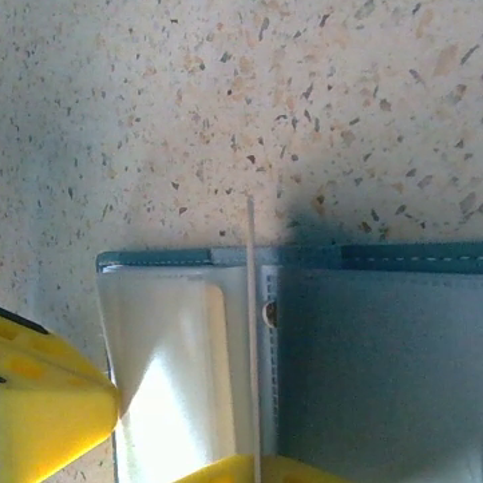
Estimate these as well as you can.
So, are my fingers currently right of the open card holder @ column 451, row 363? no
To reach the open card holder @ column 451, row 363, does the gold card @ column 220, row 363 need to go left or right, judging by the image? right
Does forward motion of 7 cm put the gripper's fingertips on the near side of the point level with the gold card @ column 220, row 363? no
